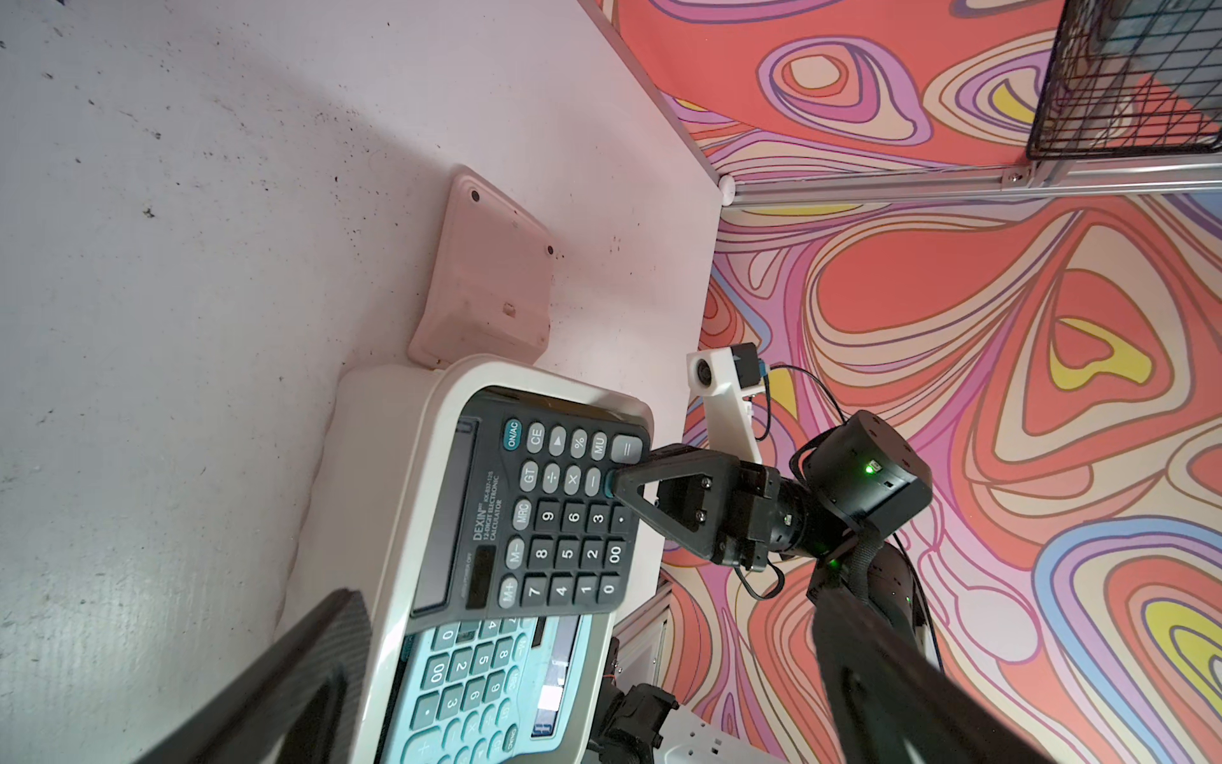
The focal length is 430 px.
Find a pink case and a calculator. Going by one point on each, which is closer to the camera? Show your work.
Pink case: at (490, 290), depth ≈ 34.0 cm
Calculator: at (532, 534), depth ≈ 26.5 cm
Compare the depths: 26.5 < 34.0
Closer to the camera: calculator
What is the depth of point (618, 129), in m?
0.496
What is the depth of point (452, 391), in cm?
19.3
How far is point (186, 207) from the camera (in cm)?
21.5
